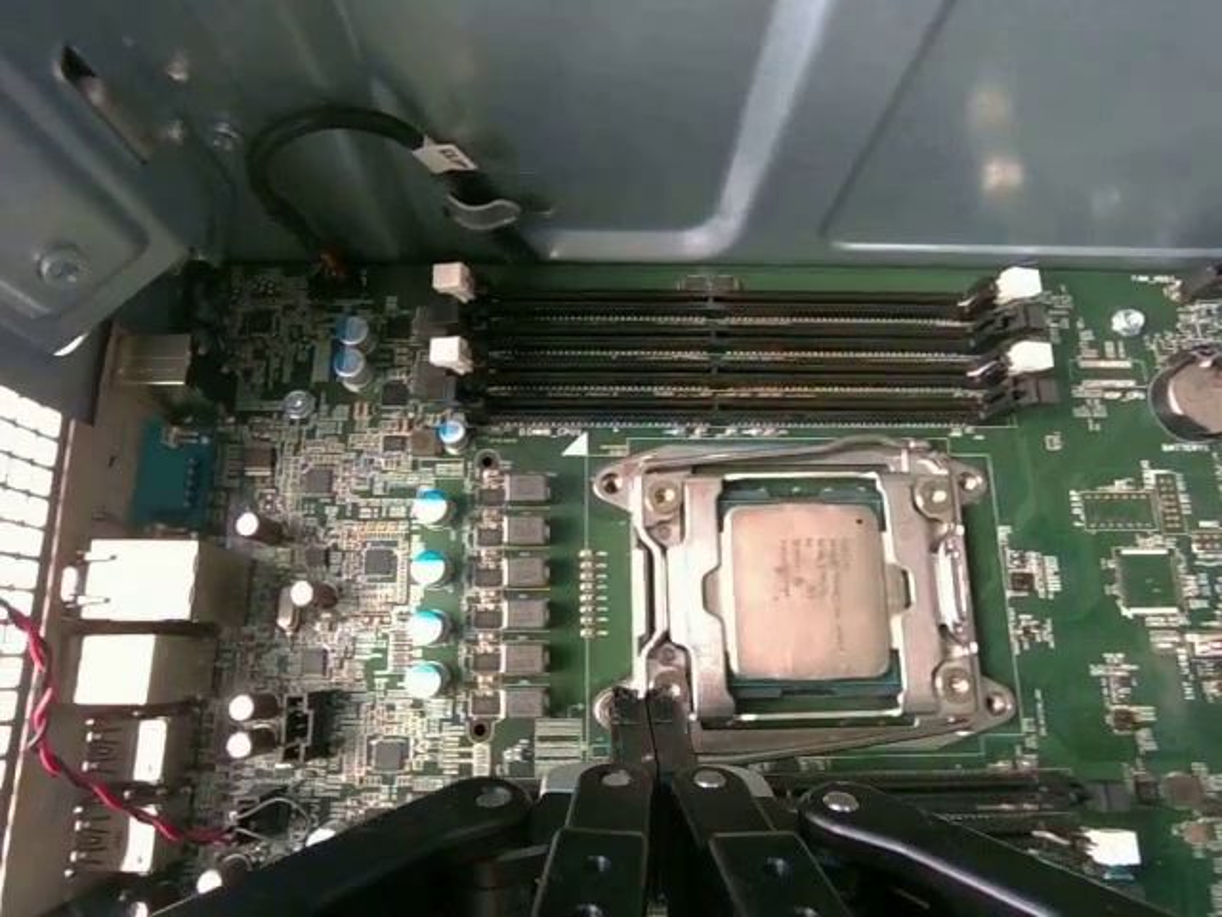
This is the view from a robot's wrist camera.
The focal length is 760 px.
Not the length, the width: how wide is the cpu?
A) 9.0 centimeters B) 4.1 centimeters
B

